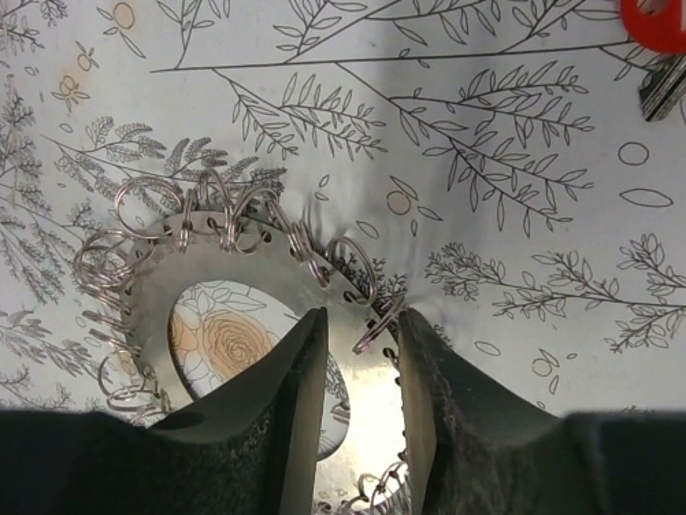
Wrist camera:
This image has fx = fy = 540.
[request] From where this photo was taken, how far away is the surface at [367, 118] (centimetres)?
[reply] 14.8 centimetres
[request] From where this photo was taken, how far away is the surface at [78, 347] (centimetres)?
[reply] 27.1 centimetres
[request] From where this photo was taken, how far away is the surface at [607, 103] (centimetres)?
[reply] 11.9 centimetres
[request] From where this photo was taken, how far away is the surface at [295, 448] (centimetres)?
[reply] 8.7 centimetres
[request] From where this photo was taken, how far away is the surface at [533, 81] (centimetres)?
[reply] 12.5 centimetres
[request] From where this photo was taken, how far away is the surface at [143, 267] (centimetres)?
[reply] 21.8 centimetres
